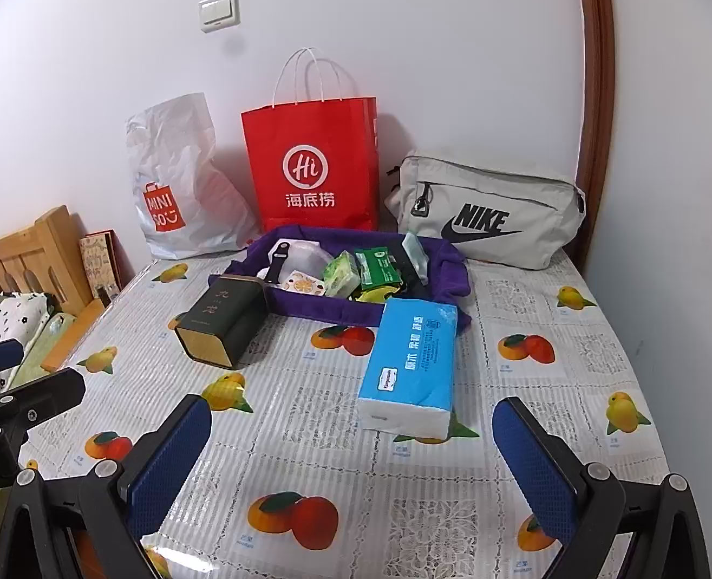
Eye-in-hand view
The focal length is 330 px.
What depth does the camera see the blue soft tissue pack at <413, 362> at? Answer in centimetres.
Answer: That's 32.0 cm.
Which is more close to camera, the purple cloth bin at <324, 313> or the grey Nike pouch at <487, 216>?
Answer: I'd say the purple cloth bin.
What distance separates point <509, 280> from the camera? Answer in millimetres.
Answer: Close to 525 mm.
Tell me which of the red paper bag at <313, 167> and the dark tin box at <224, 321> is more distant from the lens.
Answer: I think the red paper bag.
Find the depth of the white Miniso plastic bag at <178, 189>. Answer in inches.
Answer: It's 20.6 in away.
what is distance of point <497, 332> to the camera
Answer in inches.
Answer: 16.8 in.
